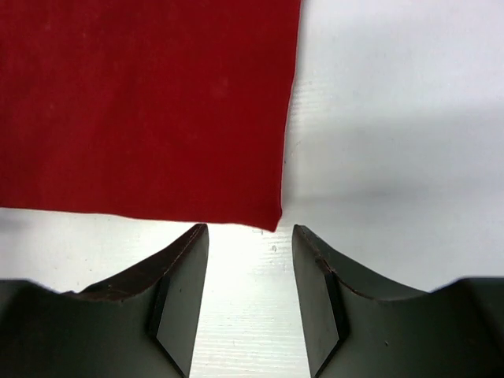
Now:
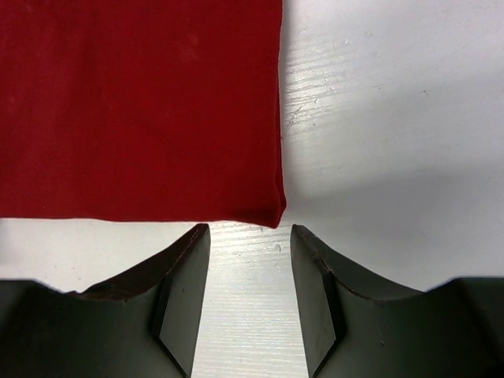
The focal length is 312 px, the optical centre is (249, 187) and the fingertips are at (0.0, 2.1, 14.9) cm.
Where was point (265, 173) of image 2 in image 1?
[270, 188]
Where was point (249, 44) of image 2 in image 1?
[267, 91]
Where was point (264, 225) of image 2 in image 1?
[264, 229]
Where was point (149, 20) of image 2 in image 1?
[188, 60]
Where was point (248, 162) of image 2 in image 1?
[257, 178]
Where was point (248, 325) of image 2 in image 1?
[245, 315]
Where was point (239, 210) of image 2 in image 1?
[246, 215]
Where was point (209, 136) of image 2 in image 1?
[228, 156]
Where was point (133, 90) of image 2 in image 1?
[167, 113]
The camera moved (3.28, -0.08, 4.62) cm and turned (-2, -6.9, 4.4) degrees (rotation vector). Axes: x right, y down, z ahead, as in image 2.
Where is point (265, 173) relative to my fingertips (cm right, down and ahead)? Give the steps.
Match in image 1: (270, 188)
Lens distortion: small
Corrected for the turn = (270, 188) rotated by (2, 6.9, -4.4) degrees = (308, 174)
Disparity in x = 308 − 265 = 43 px
Pixels from centre = 308 − 249 = 59 px
Depth = (focal length × move right − pixels from centre × move ahead) / disparity = (312 × 3.28 − 59 × 4.62) / 43 = (1023.36 − 272.58) / 43 = 750.78 / 43 = 17.5 cm
Right of the camera = (x − centre x) × depth / focal length = (265 − 249) × 17.5 / 312 = 0.9 cm
Down from the camera = (y − centre y) × depth / focal length = (173 − 187) × 17.5 / 312 = -0.8 cm
From the fingertips = (right, down, depth) − fingertips = (0.9, -0.8, 17.5) − (0.0, 2.1, 14.9) = (0.9, -2.9, 2.6) cm
Between the fingers? no
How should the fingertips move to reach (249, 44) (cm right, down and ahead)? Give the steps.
Match in image 1: (267, 91)
Lens distortion: small
Corrected for the turn = (267, 91) rotated by (2, 6.9, -4.4) degrees = (297, 75)
Disparity in x = 297 − 249 = 48 px
Pixels from centre = 297 − 249 = 48 px
Depth = (focal length × move right − pixels from centre × move ahead) / disparity = (312 × 3.28 − 48 × 4.62) / 48 = (1023.36 − 221.76) / 48 = 801.6 / 48 = 16.7 cm
Right of the camera = (x − centre x) × depth / focal length = (249 − 249) × 16.7 / 312 = 0.0 cm
Down from the camera = (y − centre y) × depth / focal length = (44 − 187) × 16.7 / 312 = -7.7 cm
From the fingertips = (right, down, depth) − fingertips = (0.0, -7.7, 16.7) − (0.0, 2.1, 14.9) = (0.0, -9.8, 1.8) cm
Between the fingers? no
